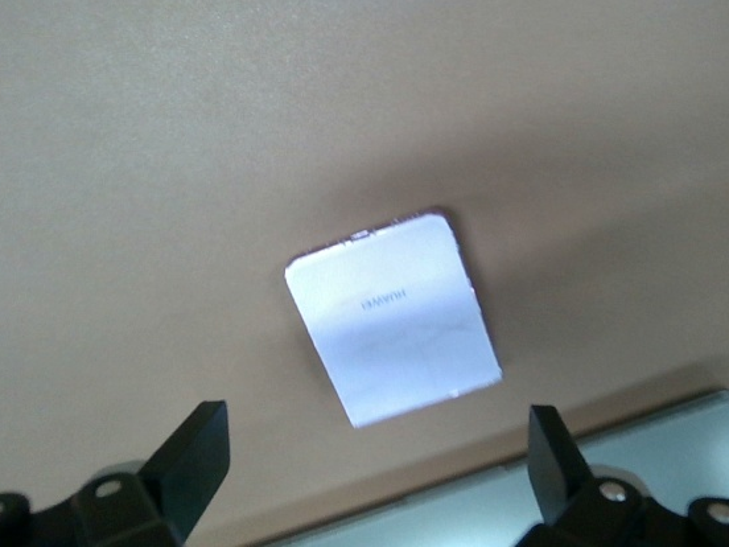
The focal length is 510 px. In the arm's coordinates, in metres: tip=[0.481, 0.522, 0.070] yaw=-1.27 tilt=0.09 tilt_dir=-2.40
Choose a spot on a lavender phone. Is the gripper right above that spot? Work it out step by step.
Lavender phone: at (390, 333)
Where the gripper would land: (385, 338)
Offset right in the picture ~ 0.002 m
Offset up in the picture ~ 0.003 m
Picture right, in the arm's axes = (cos(yaw), sin(yaw)) = (cos(-1.27), sin(-1.27)) = (0.296, -0.955)
Picture up, in the arm's axes = (-sin(yaw), cos(yaw)) = (0.955, 0.296)
Move = offset right * picture right + offset up * picture up = 0.002 * (0.296, -0.955) + 0.003 * (0.955, 0.296) = (0.003, -0.001) m
Goal = tip + move = (0.481, 0.522) + (0.003, -0.001) = (0.484, 0.521) m
Distance to move = sqrt(0.003**2 + (-0.001)**2) = 0.003 m
Lined up (within 0.02 m)? 0.003 < 0.02, so yes
